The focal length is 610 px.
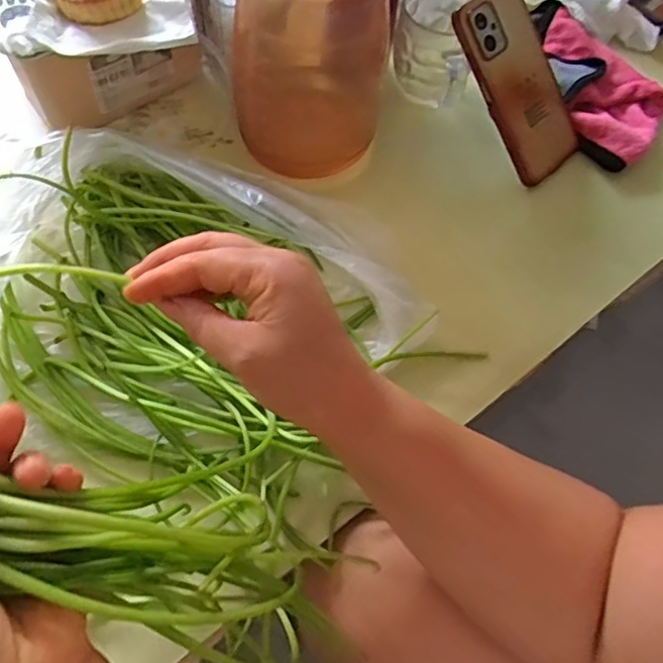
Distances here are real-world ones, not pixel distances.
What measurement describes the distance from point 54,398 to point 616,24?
634 millimetres

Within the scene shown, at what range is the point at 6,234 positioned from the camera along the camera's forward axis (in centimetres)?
42.0

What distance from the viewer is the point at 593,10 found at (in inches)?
24.75

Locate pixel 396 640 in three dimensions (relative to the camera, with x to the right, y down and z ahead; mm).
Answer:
(38, 187, 403)

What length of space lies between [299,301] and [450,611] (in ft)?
0.717

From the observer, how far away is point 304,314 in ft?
0.943

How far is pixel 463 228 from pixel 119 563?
0.369 meters

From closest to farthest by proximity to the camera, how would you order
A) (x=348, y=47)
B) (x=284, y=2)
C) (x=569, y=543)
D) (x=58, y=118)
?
(x=569, y=543) < (x=284, y=2) < (x=348, y=47) < (x=58, y=118)

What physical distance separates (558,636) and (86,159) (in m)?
0.444

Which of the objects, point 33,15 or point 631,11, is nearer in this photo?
point 33,15

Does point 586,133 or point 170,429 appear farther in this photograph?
point 586,133

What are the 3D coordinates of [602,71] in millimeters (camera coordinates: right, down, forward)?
(253, -245, 567)

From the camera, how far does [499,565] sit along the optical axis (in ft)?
1.125

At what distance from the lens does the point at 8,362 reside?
428 mm

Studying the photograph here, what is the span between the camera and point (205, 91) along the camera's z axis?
54.2 cm

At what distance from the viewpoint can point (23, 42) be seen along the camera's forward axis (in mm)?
424

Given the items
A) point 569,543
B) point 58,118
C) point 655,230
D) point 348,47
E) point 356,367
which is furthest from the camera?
point 655,230

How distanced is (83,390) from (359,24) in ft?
1.098

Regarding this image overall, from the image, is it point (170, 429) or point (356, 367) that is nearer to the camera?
point (356, 367)

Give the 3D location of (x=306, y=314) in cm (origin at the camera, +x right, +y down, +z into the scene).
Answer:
(-1.2, -0.9, 28.8)

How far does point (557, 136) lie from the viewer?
53.1cm

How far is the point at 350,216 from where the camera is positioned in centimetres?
48.0

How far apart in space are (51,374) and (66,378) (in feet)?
0.034
